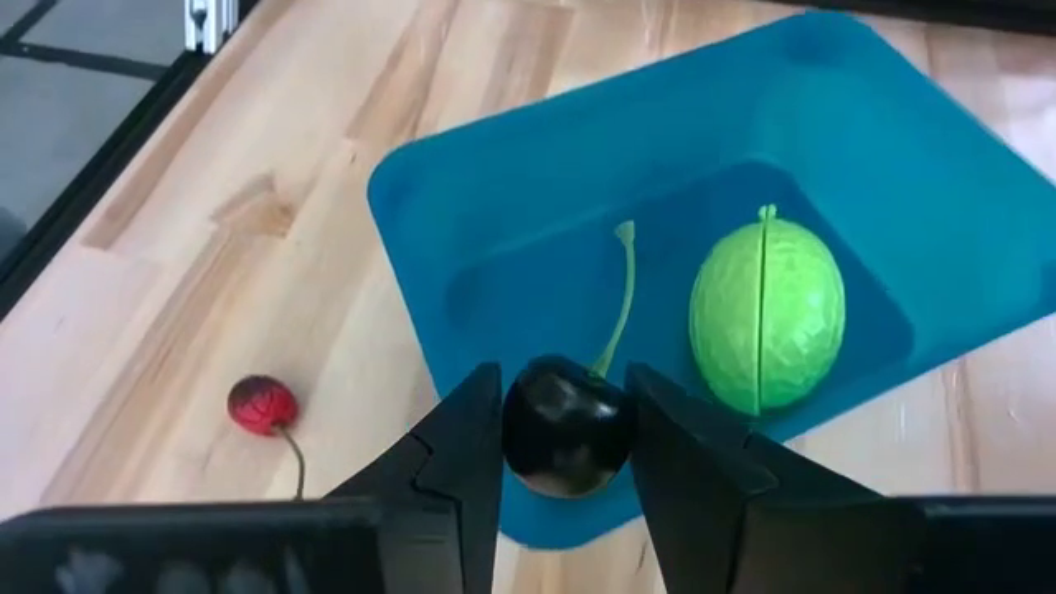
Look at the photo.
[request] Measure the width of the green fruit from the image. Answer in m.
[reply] about 0.057 m
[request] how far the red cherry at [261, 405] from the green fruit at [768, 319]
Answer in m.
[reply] about 0.169 m
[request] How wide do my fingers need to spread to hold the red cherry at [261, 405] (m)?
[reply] about 0.024 m
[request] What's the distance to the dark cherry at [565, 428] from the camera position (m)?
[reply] about 0.092 m
